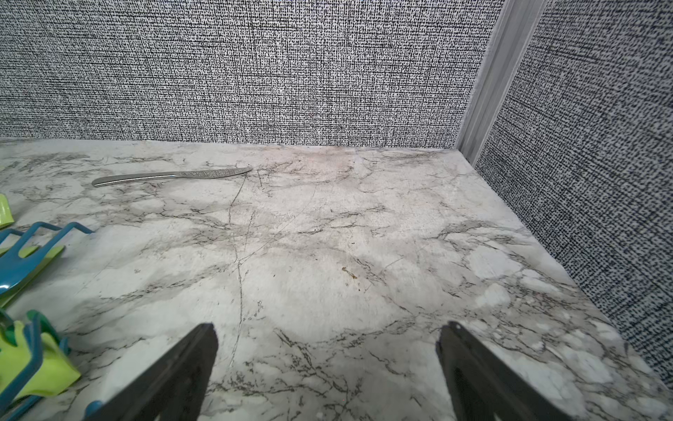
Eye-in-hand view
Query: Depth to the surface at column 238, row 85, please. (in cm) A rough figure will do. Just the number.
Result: 44
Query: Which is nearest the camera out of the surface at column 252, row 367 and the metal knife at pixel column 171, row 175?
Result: surface at column 252, row 367
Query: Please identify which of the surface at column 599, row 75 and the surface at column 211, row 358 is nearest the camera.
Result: surface at column 211, row 358
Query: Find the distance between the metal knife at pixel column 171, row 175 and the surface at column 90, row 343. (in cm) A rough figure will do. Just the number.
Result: 25
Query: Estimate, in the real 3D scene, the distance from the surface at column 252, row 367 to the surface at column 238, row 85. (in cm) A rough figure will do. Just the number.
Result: 43
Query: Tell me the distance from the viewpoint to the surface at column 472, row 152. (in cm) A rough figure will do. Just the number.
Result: 47
